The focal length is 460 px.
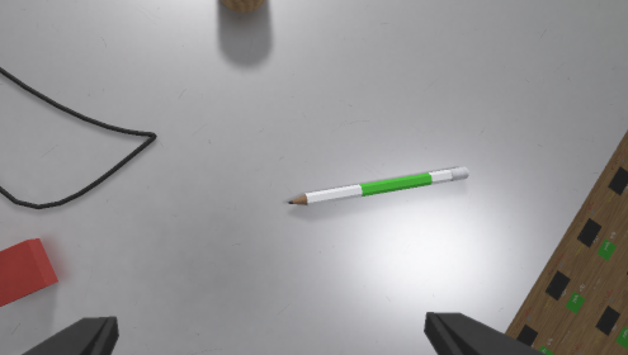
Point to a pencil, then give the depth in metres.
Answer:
(382, 187), 0.340 metres

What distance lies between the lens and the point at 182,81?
1.058 feet

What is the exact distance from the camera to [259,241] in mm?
325

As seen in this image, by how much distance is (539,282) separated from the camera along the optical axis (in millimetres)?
1189

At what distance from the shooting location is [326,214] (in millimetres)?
338

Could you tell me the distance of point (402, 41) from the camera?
1.192 ft

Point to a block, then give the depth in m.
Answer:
[15,271], 0.265 m

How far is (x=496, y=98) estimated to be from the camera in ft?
1.235

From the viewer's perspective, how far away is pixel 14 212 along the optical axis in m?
0.288

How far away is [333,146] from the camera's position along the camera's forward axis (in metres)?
0.344

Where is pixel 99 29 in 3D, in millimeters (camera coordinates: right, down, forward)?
(-152, -104, 312)
